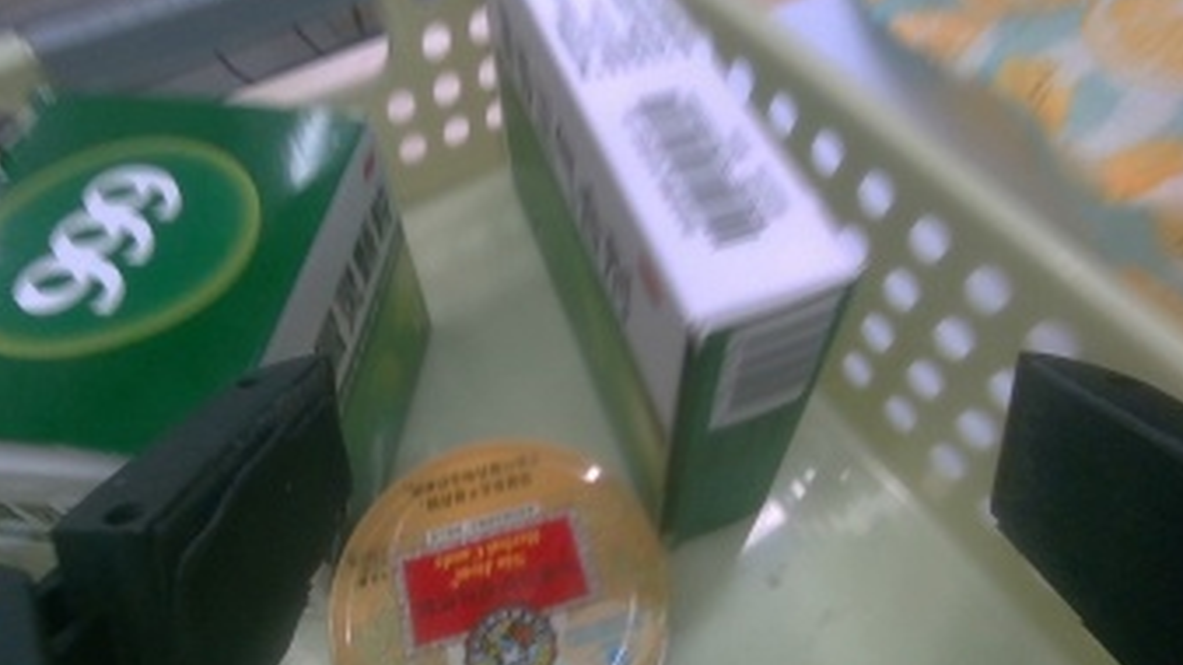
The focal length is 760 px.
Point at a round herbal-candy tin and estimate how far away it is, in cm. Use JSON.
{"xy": [502, 575], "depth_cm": 15.7}
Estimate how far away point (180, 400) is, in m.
0.121
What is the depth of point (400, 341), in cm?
19.2
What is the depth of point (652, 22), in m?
0.150
